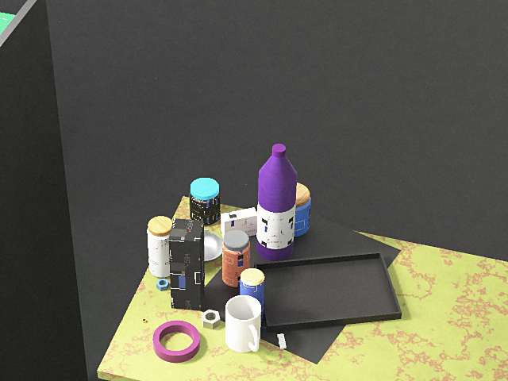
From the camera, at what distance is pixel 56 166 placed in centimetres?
303.3

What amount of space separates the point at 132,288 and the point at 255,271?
4.561 ft

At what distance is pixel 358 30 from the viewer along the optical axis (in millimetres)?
5137

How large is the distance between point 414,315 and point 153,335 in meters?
0.595

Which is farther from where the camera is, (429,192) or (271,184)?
(429,192)

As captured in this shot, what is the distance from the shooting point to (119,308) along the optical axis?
12.752 feet

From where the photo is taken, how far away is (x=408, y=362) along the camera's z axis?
2.622m

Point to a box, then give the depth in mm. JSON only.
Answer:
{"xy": [186, 263], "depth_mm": 2629}

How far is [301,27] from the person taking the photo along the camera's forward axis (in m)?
5.147

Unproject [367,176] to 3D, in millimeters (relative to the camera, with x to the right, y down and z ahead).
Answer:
(419, -51, 4408)

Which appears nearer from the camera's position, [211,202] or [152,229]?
[152,229]

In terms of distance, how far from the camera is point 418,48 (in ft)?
16.554

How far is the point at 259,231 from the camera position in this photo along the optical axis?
2.819 m

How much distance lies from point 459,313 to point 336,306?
28.3cm

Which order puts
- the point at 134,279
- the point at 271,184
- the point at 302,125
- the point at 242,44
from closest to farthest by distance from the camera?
the point at 271,184 < the point at 134,279 < the point at 302,125 < the point at 242,44

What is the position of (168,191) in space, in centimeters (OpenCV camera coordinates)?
(-30.8, 0.4, 432.4)

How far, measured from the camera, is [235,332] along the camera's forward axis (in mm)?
2597

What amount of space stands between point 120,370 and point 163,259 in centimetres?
29.6

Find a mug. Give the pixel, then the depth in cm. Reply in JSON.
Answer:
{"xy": [243, 324], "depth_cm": 257.3}
